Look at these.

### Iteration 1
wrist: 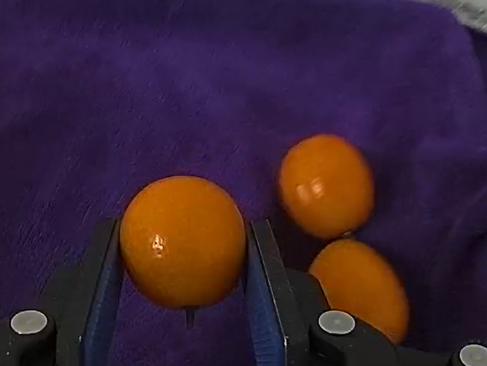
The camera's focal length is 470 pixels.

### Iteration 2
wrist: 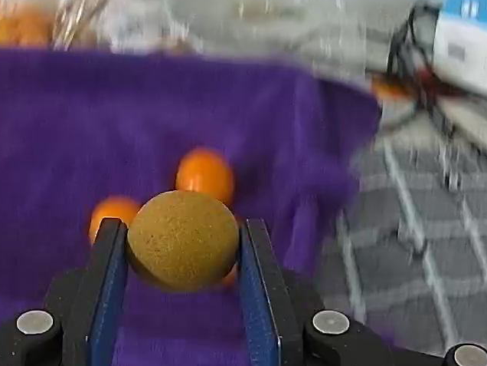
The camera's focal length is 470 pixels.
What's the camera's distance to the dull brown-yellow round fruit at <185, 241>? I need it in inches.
4 inches, roughly.

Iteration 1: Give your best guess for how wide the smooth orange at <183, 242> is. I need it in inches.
About 1 inch, judging by the image.

